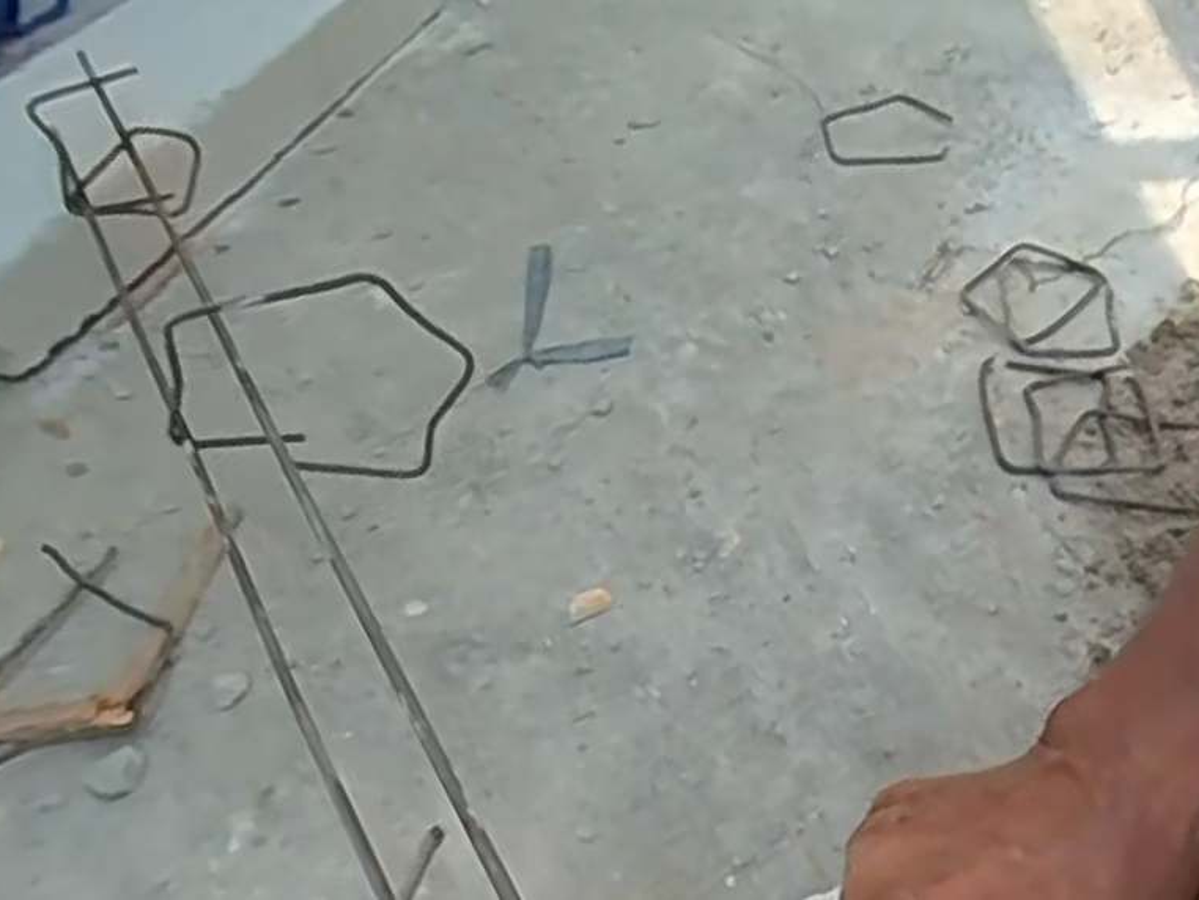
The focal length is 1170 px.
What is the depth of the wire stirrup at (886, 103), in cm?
101.0
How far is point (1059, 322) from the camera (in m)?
0.833
